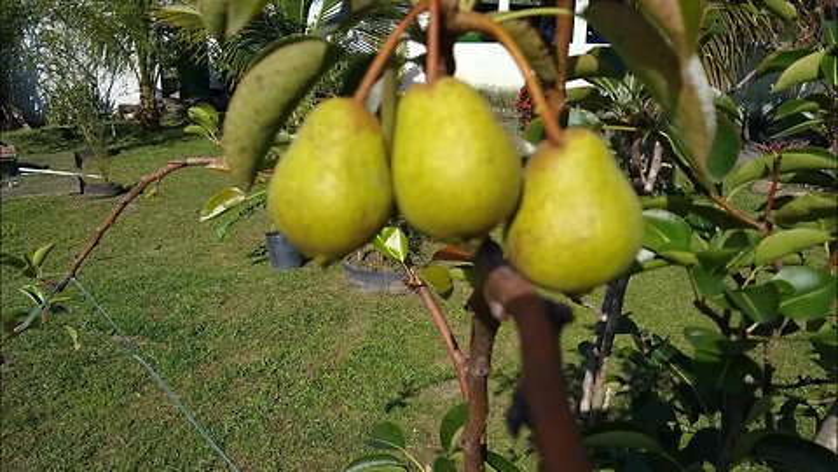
relative depth the brown branch at pixel (124, 205) wrt the pear stem at pixel (519, 62): 74.5 cm.
measured depth of the pear at pixel (575, 217): 54.3 cm.
pixel (657, 242) distance from lens: 81.4 cm.
the green leaf at pixel (271, 102) → the pear at pixel (575, 217) length: 18.7 cm.
pixel (657, 242) / the brown branch at pixel (124, 205) distance: 66.5 cm.
